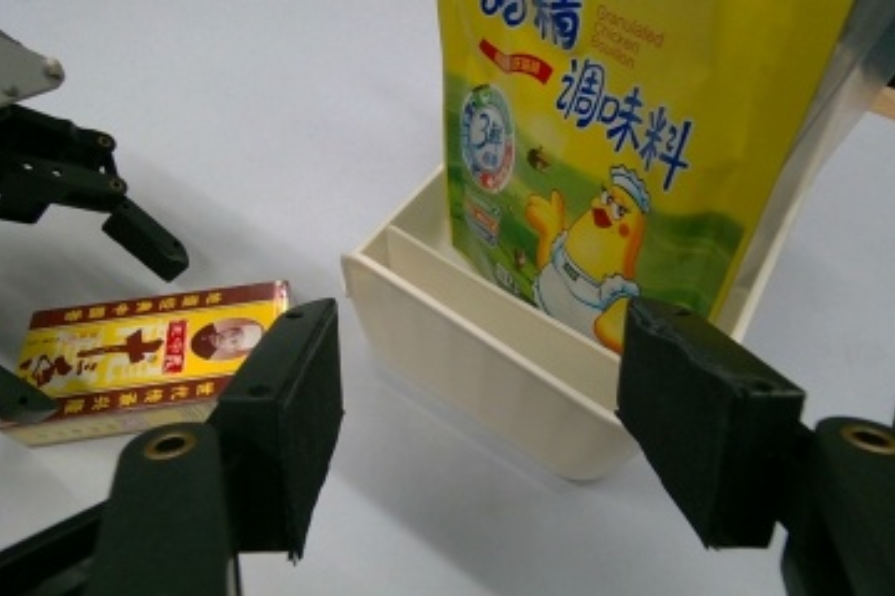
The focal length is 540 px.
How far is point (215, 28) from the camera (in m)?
0.430
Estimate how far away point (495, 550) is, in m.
0.216
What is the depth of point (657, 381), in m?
0.086
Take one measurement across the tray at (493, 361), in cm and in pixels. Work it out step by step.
Real size ≈ 13.6 cm
Edges: (381, 231), (610, 473)
Size in pixels = sqrt((610 - 381)^2 + (473 - 231)^2) = 333 px
